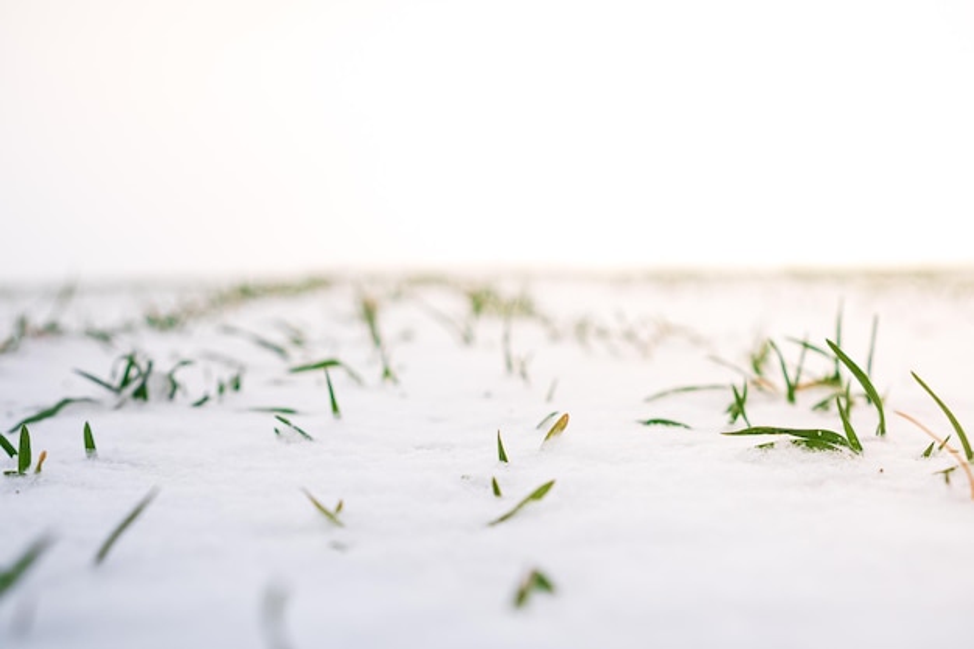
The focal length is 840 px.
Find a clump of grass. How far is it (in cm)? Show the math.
Location: (803, 438)
Edges: (722, 433), (859, 450)
Span in the image = sqrt((859 - 722)**2 + (450 - 433)**2) = 138 px
Real span ~ 7.5 cm
Depth = focal length * real span / span in the image = 840 * 7.5 / 138 = 45.7 cm
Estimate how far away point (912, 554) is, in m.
0.342
